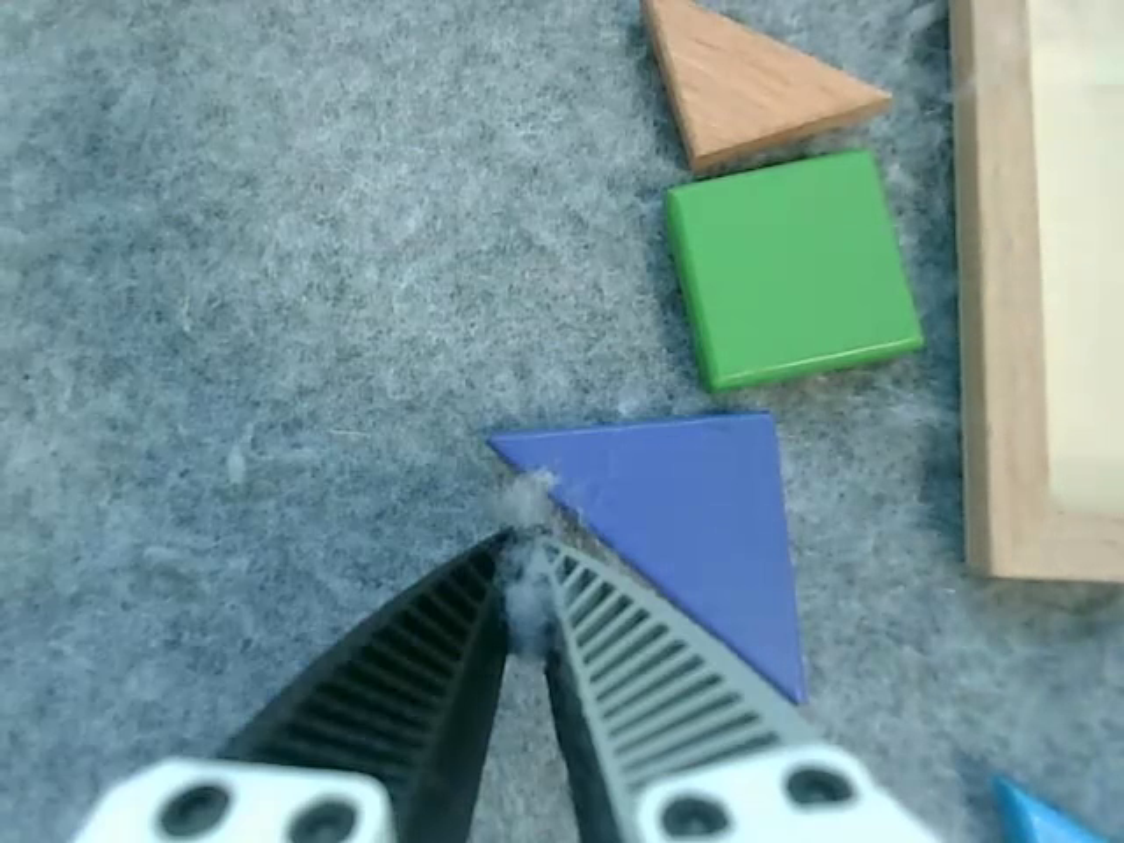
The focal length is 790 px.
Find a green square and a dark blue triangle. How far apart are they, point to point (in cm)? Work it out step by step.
Green square: pixel (785, 250), depth ~ 13.0 cm
Dark blue triangle: pixel (680, 492), depth ~ 12.7 cm
Offset across the image ~ 4.3 cm
Depth offset = 13.0 - 12.7 = 0.3 cm
Total distance = sqrt(offset across the image**2 + depth offset**2) = sqrt(4.3**2 + 0.3**2) = 4.3 cm
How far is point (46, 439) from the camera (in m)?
0.148
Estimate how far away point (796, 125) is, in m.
0.133
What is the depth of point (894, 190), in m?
0.138
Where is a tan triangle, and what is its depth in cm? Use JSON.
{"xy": [747, 92], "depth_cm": 13.4}
